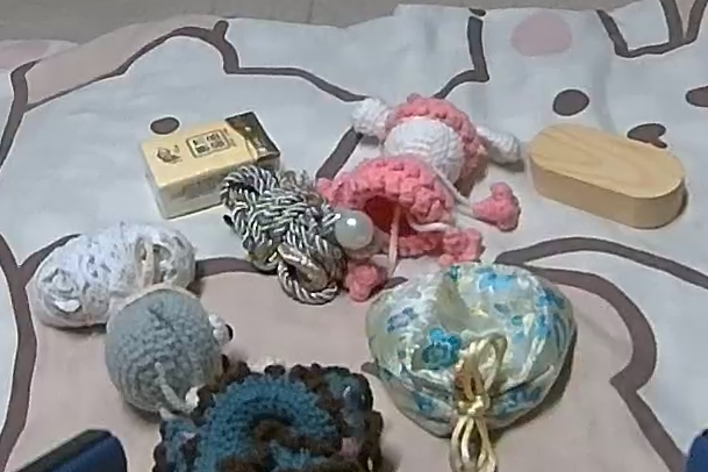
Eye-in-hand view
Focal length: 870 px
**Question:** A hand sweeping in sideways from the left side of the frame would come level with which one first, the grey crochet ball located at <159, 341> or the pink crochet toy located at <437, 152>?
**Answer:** The grey crochet ball

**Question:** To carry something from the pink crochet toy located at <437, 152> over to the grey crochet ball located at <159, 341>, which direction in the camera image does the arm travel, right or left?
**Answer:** Left

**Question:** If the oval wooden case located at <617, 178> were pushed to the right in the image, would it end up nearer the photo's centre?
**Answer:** No

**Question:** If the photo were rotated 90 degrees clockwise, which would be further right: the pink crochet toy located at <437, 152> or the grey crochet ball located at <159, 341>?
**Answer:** The pink crochet toy

